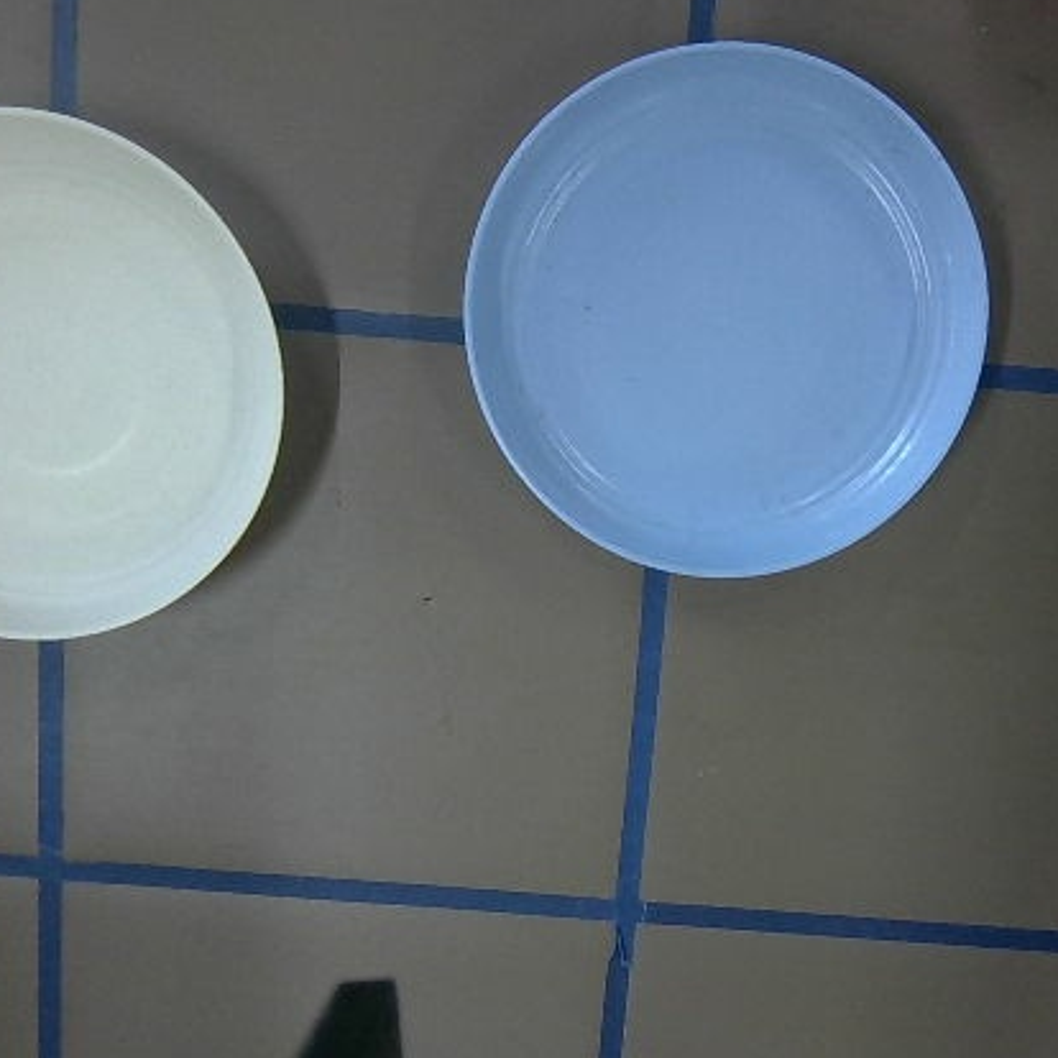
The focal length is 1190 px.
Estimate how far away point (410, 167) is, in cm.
47.0
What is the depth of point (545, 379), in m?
0.474
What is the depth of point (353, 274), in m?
0.476
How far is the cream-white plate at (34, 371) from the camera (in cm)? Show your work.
True size ≈ 20.0 cm
Edge pixels: (65, 116), (65, 640)
Apparent size = 640 - 116 = 524 px
Depth = focal length · true size / apparent size = 1190 · 20.0 / 524 = 45.4 cm
